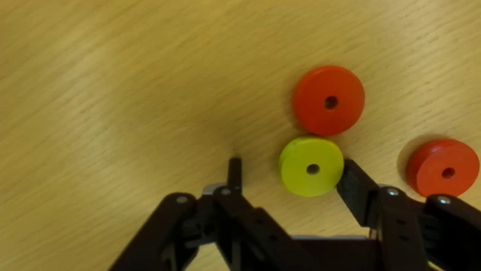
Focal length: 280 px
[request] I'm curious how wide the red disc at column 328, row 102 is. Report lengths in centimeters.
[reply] 3.6 centimeters.
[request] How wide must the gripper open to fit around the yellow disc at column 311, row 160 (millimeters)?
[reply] 36 millimeters.
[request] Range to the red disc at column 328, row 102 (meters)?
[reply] 0.146 meters.
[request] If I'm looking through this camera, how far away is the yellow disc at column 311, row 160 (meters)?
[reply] 0.154 meters.
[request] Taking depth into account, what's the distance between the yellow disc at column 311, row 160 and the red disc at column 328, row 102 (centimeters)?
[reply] 3.3 centimeters.
